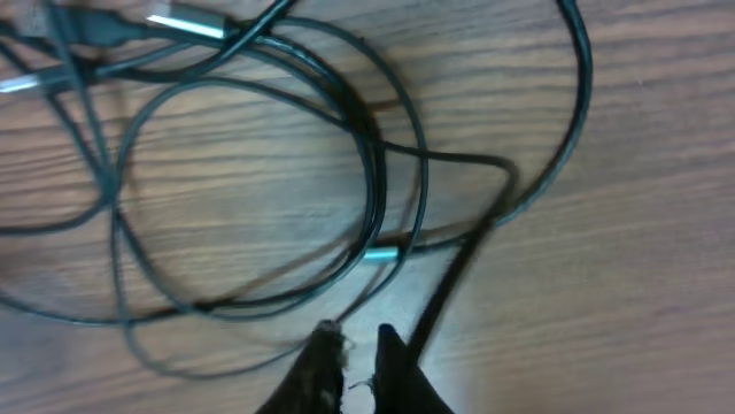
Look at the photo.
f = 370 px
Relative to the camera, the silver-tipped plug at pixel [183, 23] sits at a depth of 0.15 meters.
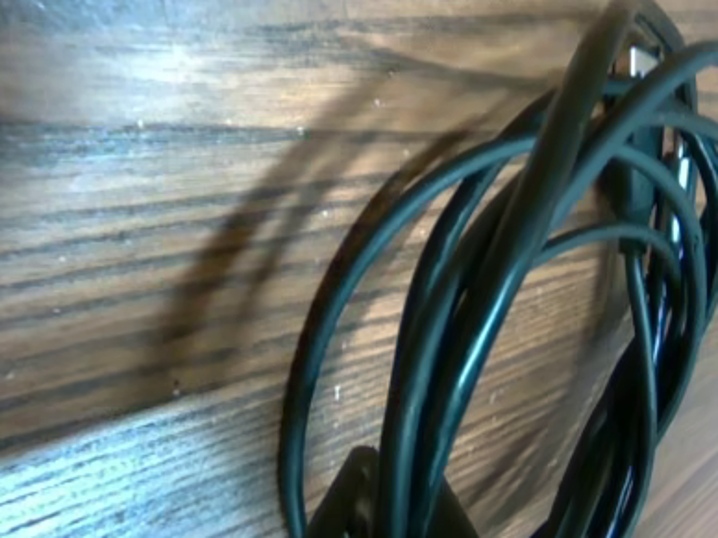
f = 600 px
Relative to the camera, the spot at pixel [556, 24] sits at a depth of 0.12 meters.
